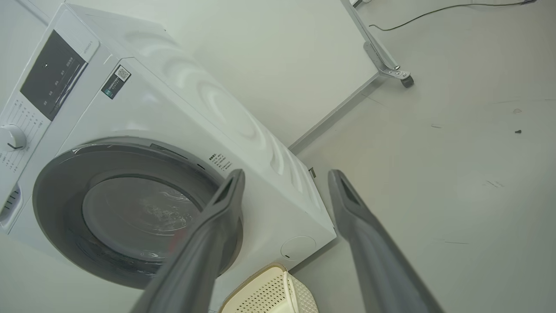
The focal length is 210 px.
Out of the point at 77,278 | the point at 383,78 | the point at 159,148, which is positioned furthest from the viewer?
the point at 383,78

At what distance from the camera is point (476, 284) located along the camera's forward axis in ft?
1.198

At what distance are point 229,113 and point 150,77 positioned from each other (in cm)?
24.2

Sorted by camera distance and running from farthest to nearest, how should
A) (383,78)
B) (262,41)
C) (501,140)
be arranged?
(383,78)
(262,41)
(501,140)

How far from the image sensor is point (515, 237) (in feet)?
1.204

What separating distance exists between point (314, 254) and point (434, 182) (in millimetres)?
390

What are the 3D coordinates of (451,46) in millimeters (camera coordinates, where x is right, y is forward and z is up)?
(700, 838, 437)

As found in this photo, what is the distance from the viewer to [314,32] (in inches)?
33.87

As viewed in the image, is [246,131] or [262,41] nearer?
[246,131]

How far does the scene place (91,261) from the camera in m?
0.531

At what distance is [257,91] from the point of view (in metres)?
0.948

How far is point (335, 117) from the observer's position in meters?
1.133

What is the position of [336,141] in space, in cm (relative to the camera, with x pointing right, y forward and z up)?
(27.2, 98.3, 6.0)

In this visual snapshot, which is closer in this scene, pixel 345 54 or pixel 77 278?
pixel 77 278

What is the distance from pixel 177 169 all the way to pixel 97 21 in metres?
0.300

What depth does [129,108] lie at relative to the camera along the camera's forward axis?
385 millimetres

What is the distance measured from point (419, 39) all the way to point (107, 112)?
4.286 ft

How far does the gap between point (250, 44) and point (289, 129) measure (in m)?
0.413

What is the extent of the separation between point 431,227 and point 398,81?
69.3 centimetres

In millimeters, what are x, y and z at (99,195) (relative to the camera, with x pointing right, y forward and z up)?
(-430, 508, -98)

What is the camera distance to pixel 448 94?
696mm

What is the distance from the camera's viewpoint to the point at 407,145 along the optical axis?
68.5cm

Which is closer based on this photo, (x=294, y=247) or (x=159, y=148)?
(x=159, y=148)
